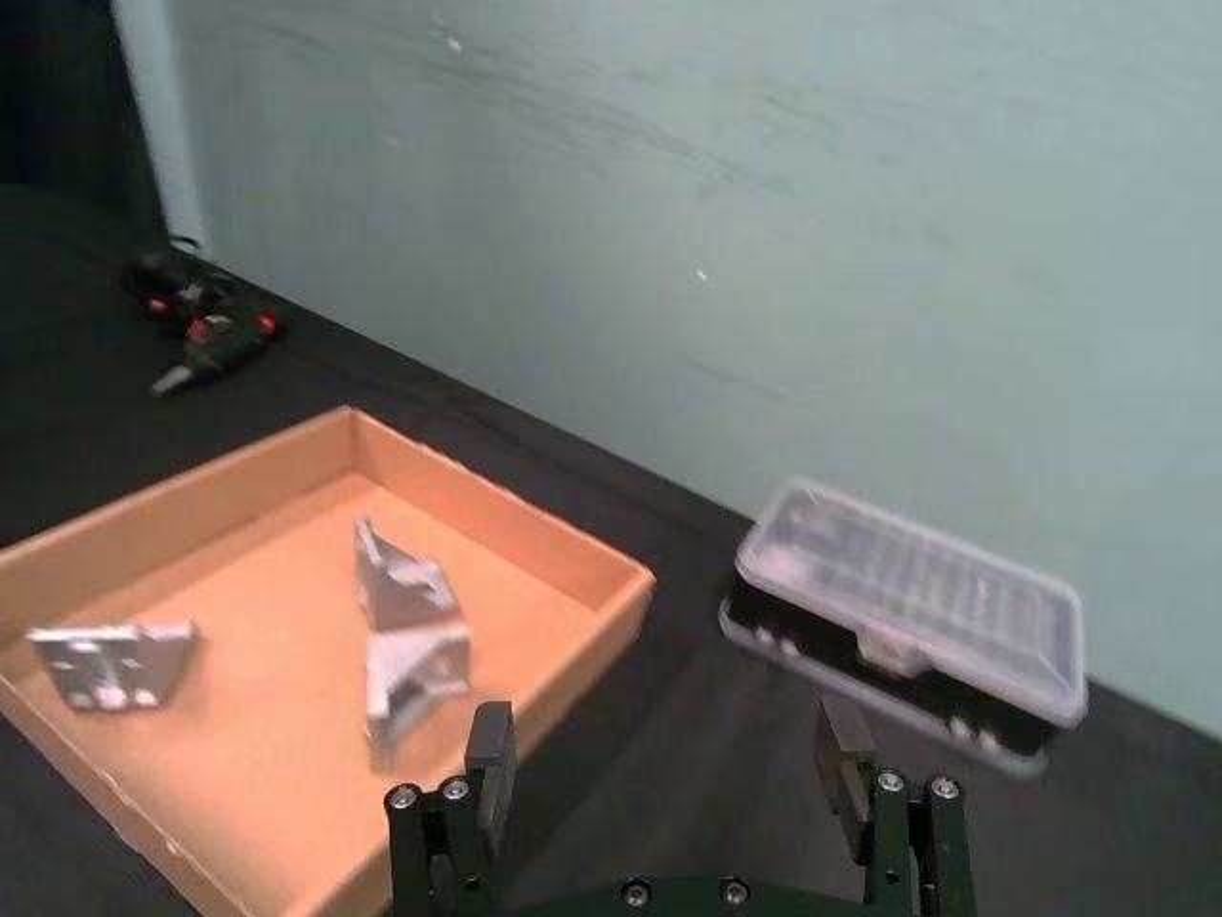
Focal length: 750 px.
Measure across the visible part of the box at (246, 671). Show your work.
Real size: about 20.9 cm
Edges: (108, 817), (447, 460)
Apparent size = sqrt((447 - 108)^2 + (817 - 460)^2) = 492 px
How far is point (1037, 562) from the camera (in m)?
0.650
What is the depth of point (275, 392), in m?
0.492
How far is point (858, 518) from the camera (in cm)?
39.5
